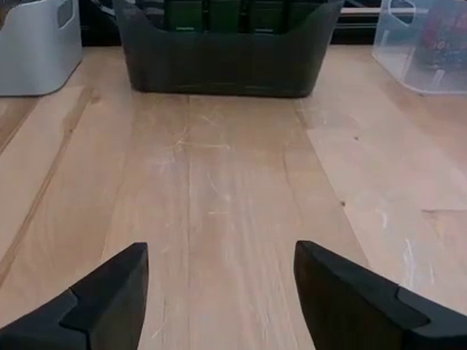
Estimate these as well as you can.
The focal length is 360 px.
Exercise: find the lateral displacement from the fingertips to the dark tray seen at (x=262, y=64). Something like 0.057 m right.
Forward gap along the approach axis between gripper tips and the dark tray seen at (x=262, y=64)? Around 0.240 m forward.
